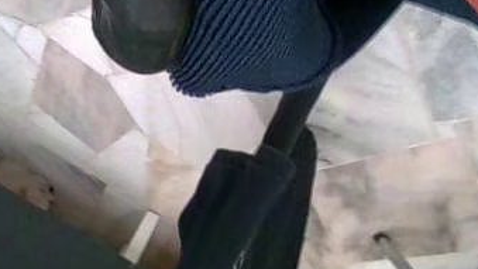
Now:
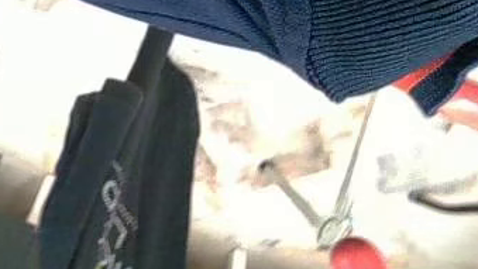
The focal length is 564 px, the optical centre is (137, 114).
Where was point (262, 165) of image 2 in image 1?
[378, 236]
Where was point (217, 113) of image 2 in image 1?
[334, 175]
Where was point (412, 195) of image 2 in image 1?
out of view
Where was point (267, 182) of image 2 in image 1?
[380, 255]
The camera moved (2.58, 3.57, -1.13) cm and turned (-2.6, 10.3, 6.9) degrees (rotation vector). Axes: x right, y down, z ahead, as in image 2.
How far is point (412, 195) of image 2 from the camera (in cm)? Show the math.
Same point in image 1: out of view, so can't triangulate
Depth ≈ 117.8 cm
